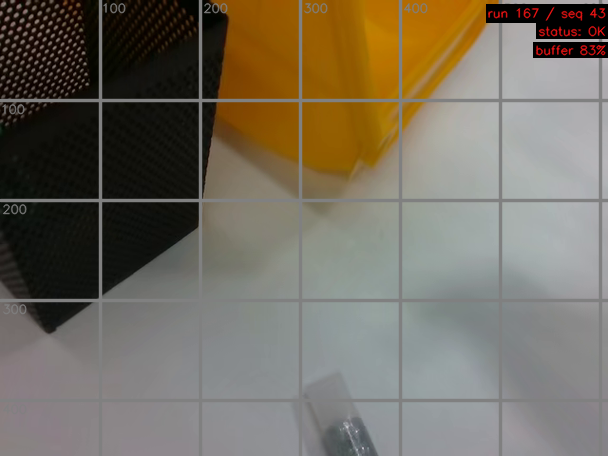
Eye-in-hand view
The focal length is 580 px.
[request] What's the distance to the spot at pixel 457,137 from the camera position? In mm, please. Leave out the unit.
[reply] 299
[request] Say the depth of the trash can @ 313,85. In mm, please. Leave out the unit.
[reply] 216
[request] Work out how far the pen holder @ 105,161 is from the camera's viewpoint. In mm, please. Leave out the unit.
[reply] 154
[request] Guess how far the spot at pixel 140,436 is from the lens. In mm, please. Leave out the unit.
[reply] 198
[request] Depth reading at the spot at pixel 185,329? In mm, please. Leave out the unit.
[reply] 219
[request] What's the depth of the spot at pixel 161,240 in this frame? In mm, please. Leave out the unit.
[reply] 223
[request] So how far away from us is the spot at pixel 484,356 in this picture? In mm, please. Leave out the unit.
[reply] 240
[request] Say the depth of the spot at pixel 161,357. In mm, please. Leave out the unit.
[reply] 212
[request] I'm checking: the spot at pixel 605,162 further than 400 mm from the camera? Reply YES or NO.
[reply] NO.
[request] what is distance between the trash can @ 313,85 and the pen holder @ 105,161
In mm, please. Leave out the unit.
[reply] 91
